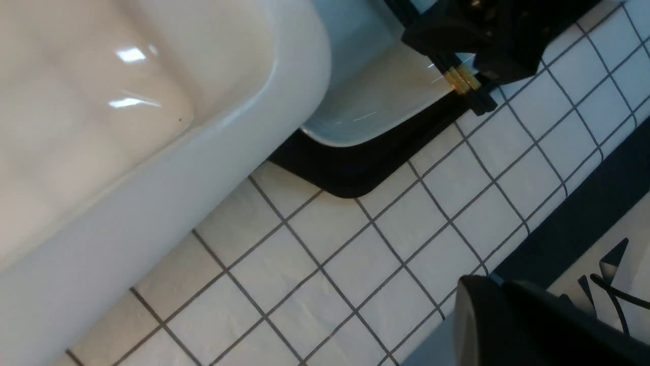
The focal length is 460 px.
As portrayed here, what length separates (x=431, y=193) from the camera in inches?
13.06

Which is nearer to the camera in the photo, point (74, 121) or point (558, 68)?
point (74, 121)

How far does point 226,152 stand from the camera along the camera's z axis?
0.151 m

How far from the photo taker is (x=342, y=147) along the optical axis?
11.82 inches

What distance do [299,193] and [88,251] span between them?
0.175 m

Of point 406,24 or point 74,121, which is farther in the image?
point 406,24

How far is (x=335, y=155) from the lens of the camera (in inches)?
11.74

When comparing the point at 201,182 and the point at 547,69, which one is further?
the point at 547,69

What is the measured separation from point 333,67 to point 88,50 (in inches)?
5.72

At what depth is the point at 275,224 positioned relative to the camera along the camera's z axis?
299 mm

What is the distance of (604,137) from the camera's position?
0.376 metres

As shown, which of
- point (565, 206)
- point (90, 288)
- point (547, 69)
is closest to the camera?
point (90, 288)

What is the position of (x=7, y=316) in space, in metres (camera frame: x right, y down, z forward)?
(-0.091, 0.037, 0.131)

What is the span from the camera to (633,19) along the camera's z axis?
1.266 feet

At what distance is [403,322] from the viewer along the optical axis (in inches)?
12.72

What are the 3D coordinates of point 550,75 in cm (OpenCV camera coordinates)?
(17.6, -8.8, 36.2)

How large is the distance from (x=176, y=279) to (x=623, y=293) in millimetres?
433

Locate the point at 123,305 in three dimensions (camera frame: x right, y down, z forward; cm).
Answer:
(-12.0, 6.9, 27.3)

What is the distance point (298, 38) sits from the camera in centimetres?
15.9

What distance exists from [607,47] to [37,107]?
0.414 m

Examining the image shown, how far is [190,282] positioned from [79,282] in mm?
150

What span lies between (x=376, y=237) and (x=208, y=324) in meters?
0.124

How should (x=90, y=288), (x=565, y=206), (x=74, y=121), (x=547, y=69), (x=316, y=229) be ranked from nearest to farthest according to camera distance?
1. (x=90, y=288)
2. (x=74, y=121)
3. (x=316, y=229)
4. (x=547, y=69)
5. (x=565, y=206)
